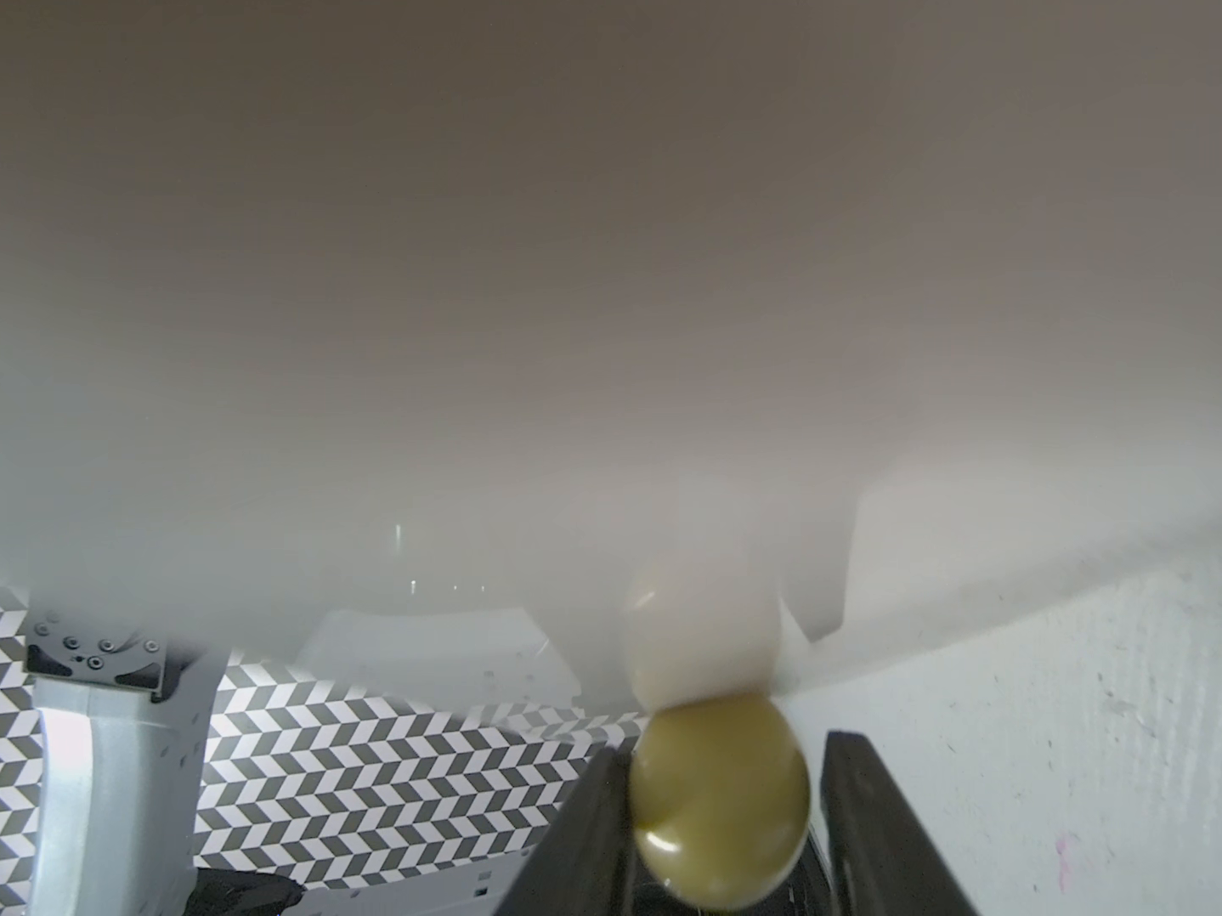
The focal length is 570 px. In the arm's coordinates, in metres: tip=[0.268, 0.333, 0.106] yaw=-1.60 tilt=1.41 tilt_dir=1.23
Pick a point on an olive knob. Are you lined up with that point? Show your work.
Olive knob: at (717, 799)
Spot straight below the gripper: (1205, 689)
Offset right in the image ≈ 0.020 m (measured parallel to the ground, though from here the point appears left of the landing spot)
Offset up in the image ≈ 0.009 m (measured parallel to the ground, though from here the point appears below the landing spot)
Image right, in the arm's axes = (cos(yaw), sin(yaw)) = (cos(-1.60), sin(-1.60)) = (-0.029, -1.000)
Image up, in the arm's axes = (-sin(yaw), cos(yaw)) = (1.000, -0.029)
Move = offset right · image right + offset up · image up = 0.020 · (-0.029, -1.000) + 0.009 · (1.000, -0.029) = (0.008, -0.020) m
New position = tip + move = (0.268, 0.333) + (0.008, -0.020) = (0.276, 0.313) m
Length of the move = √(0.008² + (-0.020)²) = 0.022 m
Lined up (within 0.02 m)? 0.022 ≥ 0.02, so no
